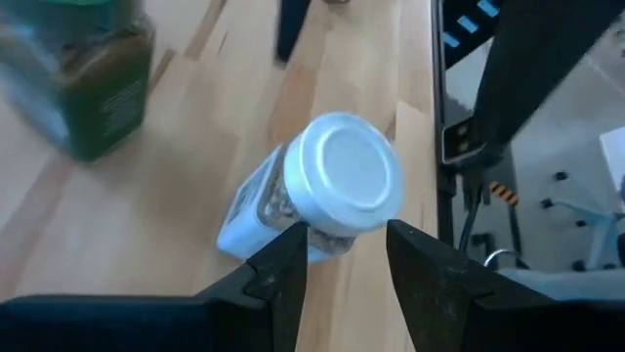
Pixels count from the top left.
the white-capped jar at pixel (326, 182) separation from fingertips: 2.2 centimetres
